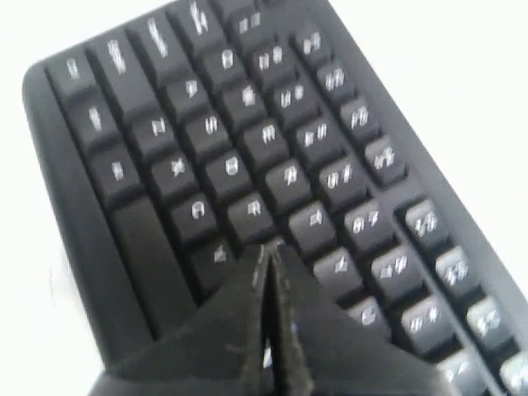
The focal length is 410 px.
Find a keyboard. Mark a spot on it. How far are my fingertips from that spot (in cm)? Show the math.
Where the fingertips would meet: pixel (268, 295), depth ≈ 12.0 cm
Keyboard: pixel (211, 128), depth ≈ 16.3 cm
Ahead = object depth - fingertip depth = 16.3 - 12.0 = 4.3 cm
Right of the fingertips ≈ -2.2 cm
Down from the fingertips ≈ -5.5 cm
Total distance = sqrt(ahead^2 + right^2 + down^2) = sqrt(4.3^2 + (-2.2)^2 + (-5.5)^2) = 7.3 cm
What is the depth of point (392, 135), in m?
0.164
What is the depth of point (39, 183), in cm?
17.8
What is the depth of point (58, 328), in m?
0.161
